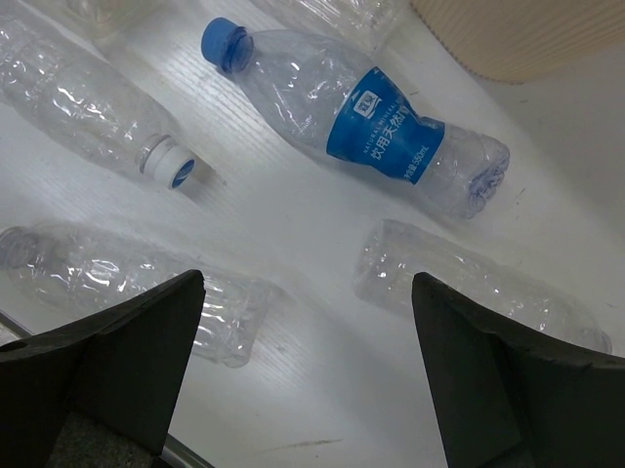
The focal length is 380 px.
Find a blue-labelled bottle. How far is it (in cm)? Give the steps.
Location: (315, 88)
Opposite edges: (202, 42), (503, 177)
Apparent span = √((503 − 202)² + (177 − 42)²) = 330 px
Physical span ≈ 21.8 cm
Distance from the camera = focal length × physical span ÷ apparent span = 380 × 21.8 ÷ 330 = 25.1 cm
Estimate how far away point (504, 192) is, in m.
0.302
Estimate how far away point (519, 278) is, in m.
0.310
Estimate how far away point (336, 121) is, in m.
0.237
